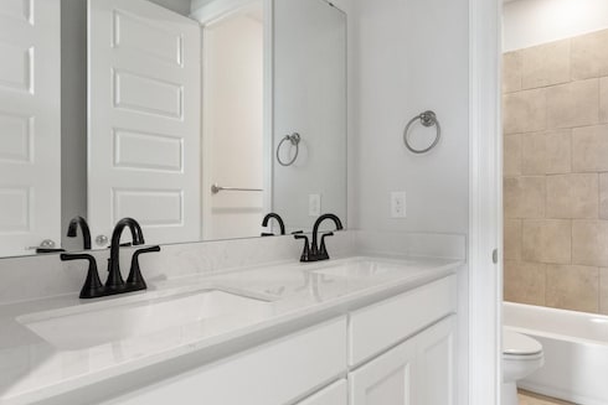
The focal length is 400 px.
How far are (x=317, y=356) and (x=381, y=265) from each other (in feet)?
2.29

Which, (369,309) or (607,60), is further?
(607,60)

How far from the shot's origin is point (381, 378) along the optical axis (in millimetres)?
1064

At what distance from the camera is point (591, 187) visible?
2.54 meters

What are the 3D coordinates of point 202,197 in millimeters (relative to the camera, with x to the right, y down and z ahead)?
(-320, -17, 1317)

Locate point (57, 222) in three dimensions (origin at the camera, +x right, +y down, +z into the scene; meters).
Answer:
(-0.59, 0.05, 1.02)

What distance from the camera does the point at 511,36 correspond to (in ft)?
9.47

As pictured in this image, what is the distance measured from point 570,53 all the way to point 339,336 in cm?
278

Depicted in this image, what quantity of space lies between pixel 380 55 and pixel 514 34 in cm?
179

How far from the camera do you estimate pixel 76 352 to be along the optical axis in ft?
2.01

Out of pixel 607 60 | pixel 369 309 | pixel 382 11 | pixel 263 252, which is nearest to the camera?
pixel 369 309

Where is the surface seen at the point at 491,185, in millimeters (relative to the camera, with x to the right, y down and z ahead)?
(706, -65, 1442)

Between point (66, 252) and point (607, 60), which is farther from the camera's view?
point (607, 60)

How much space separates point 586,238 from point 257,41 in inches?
98.2

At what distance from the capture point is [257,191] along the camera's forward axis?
1.49 metres

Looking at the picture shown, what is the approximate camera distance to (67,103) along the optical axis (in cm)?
104

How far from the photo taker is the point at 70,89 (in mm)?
1046

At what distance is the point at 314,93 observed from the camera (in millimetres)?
1739

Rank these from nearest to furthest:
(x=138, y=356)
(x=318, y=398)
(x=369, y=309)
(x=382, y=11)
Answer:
(x=138, y=356), (x=318, y=398), (x=369, y=309), (x=382, y=11)

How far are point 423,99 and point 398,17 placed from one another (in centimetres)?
39

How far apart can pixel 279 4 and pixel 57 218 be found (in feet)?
3.63

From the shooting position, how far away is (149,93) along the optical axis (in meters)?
1.20

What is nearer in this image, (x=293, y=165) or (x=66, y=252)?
(x=66, y=252)
